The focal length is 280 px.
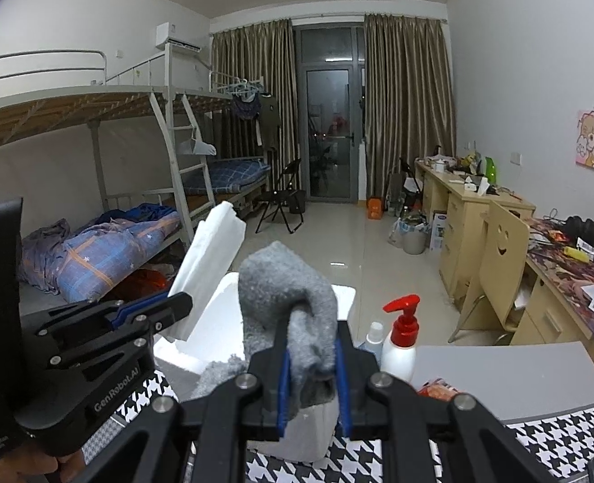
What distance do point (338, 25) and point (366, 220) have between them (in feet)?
9.037

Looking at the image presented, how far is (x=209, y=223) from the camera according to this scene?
0.223 m

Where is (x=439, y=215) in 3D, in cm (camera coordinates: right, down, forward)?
(126.5, -24.5, 223.5)

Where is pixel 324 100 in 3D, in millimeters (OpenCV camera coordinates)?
(355, -1958, 3460)

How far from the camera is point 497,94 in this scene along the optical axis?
1.684 meters

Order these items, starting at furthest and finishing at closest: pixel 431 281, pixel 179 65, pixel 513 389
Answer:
pixel 179 65
pixel 431 281
pixel 513 389

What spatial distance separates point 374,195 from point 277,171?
4.446 feet

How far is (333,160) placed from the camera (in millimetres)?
3758

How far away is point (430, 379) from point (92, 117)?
266.2 centimetres

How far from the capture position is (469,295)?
128.4cm

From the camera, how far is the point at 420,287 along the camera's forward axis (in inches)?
74.50

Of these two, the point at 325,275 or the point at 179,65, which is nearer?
the point at 325,275

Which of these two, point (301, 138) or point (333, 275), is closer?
point (333, 275)

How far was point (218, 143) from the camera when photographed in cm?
381.8

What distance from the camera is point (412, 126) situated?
3130 mm

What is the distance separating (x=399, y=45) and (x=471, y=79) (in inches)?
43.00

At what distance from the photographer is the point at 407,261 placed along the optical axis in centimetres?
225.2

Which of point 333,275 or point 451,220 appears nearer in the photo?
point 451,220

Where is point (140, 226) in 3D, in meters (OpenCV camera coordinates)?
(-0.998, -0.107, 1.558)

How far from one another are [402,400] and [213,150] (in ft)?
6.570

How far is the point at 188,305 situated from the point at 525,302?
1.101 m

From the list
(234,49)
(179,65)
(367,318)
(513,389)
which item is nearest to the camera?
(513,389)

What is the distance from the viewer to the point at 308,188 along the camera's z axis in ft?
13.081
